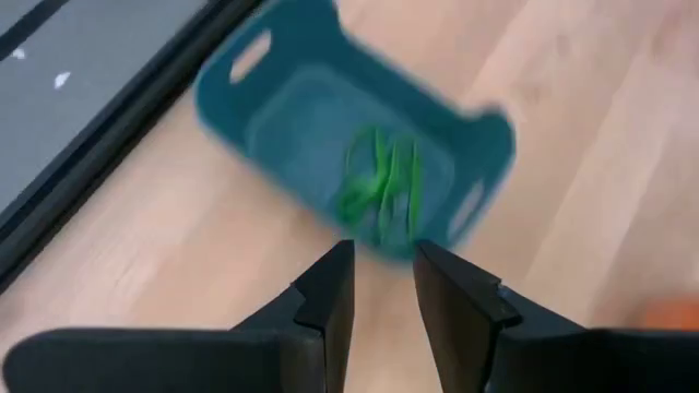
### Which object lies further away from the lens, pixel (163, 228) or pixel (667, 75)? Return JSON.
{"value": "pixel (667, 75)"}

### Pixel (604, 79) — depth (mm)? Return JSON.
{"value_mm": 257}

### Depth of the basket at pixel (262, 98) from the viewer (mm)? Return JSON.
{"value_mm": 221}

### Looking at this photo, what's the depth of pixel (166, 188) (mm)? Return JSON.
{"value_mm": 218}

